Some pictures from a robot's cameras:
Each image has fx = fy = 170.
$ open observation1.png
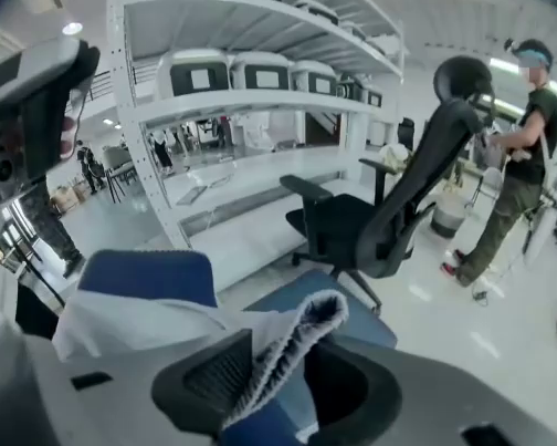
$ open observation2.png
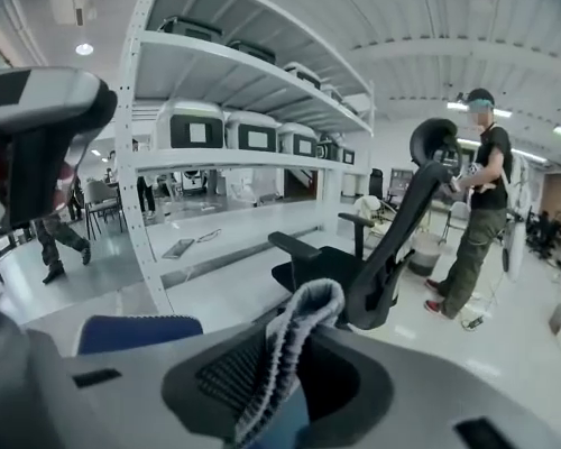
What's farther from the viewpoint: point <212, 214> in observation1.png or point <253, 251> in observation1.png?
point <212, 214> in observation1.png
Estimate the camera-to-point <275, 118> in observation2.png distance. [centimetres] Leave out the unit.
141.8
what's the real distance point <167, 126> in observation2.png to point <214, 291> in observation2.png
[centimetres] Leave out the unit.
99.1
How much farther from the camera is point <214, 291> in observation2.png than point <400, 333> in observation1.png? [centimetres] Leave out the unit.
42.1
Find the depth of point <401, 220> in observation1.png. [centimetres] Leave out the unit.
55.1
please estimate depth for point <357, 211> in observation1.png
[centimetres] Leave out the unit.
89.3
